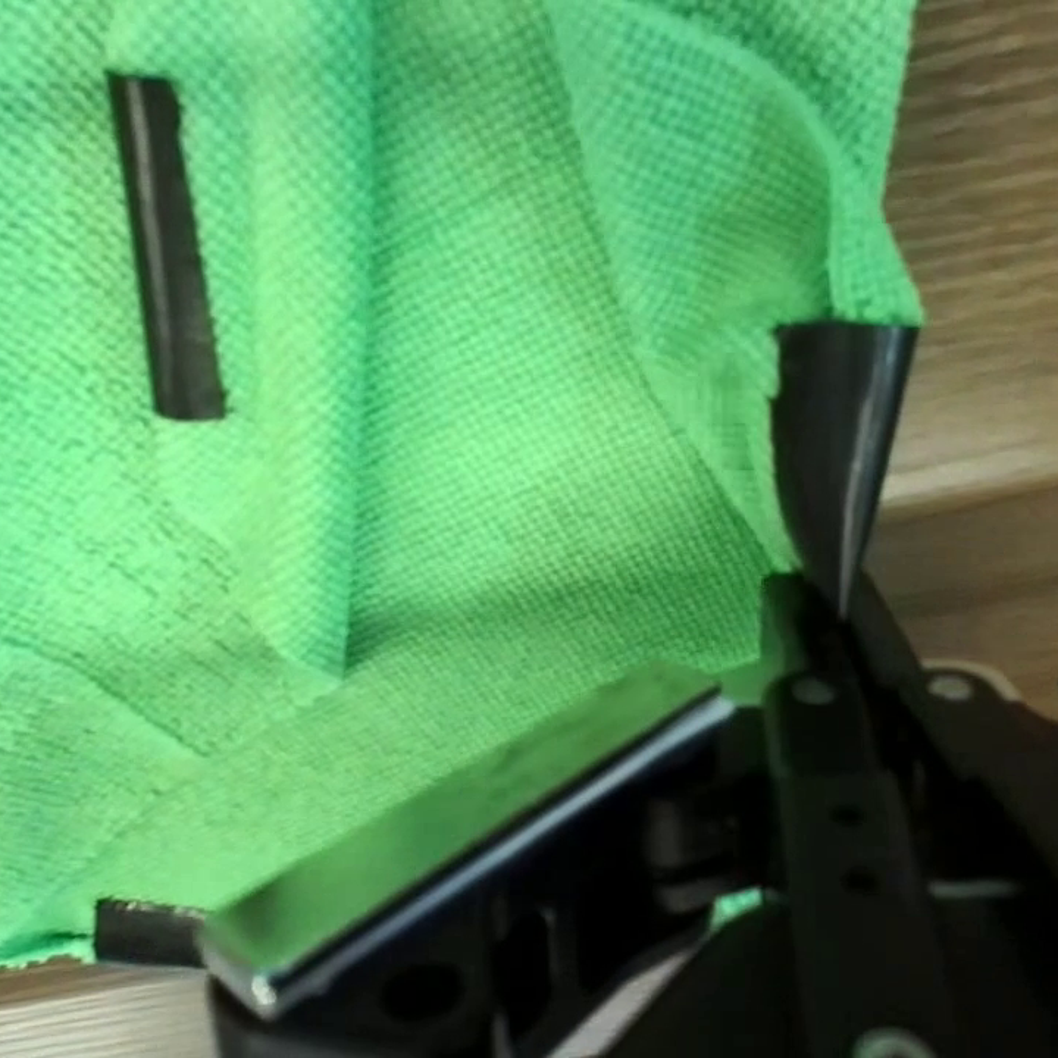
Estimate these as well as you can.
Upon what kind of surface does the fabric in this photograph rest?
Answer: The fabric rests on a brown surface with a wood-grain appearance.
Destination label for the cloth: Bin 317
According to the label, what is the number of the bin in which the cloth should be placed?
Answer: The cloth should be placed in bin 317.
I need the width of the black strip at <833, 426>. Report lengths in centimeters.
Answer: Roughly 1.4 centimetres
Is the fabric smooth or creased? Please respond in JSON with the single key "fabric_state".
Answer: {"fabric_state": "creased"}
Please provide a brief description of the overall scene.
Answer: A bright green woven cloth with folds and black strips on it lies on a brown wood-grain surface. A dark mechanical gripper reaches in from the lower right, close to the edge of the cloth.
